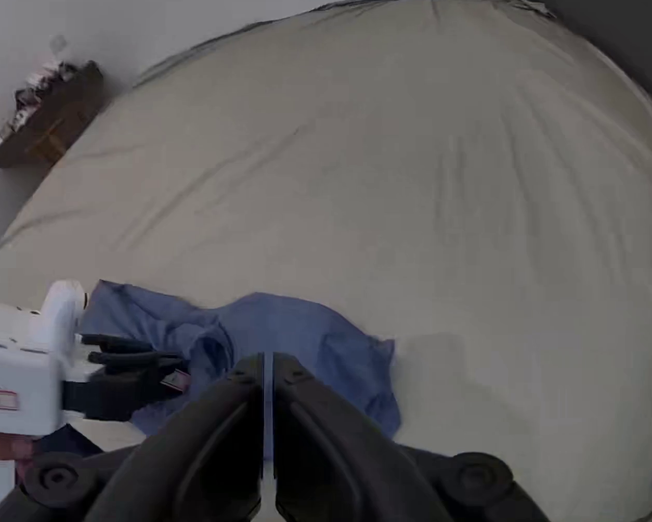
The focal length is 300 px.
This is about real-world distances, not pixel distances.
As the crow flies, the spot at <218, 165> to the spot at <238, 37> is 947 mm.
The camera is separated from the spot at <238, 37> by 980 mm.
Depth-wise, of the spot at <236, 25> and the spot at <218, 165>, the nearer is the spot at <218, 165>.
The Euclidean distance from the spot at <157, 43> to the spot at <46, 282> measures 1370 mm.
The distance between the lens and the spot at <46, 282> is 435 mm.
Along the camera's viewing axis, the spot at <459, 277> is 289 mm out.
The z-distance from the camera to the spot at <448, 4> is 740 mm.
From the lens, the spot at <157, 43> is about 1066 mm away.
